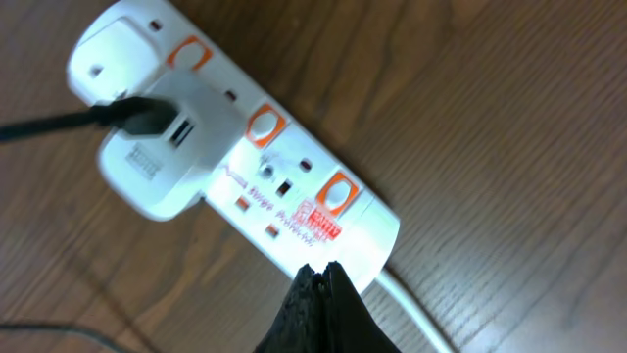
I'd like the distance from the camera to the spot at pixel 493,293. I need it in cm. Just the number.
19.5
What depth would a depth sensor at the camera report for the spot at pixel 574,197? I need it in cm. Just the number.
18.2
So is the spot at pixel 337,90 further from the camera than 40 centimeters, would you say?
no
